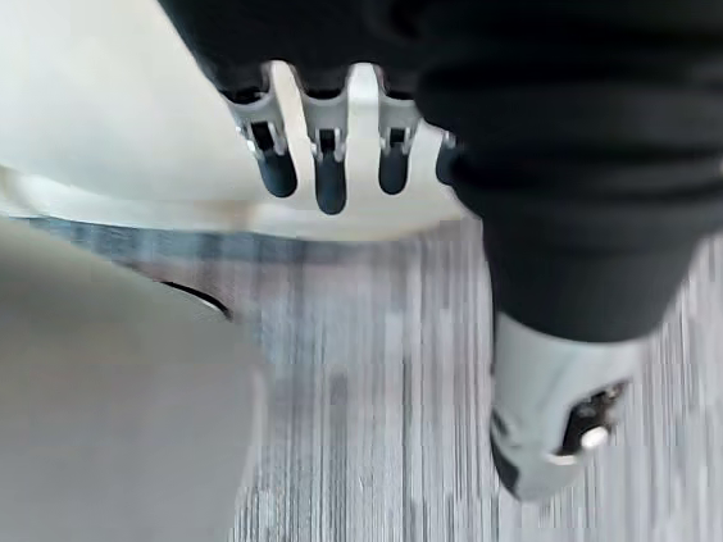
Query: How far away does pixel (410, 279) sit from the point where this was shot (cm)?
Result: 70.7
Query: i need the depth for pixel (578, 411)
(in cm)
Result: 8.3
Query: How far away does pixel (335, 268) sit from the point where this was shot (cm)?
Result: 66.3
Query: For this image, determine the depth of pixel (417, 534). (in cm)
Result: 65.7
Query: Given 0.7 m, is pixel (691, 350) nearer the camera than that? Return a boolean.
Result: False
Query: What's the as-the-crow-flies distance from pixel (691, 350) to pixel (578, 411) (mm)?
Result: 1249
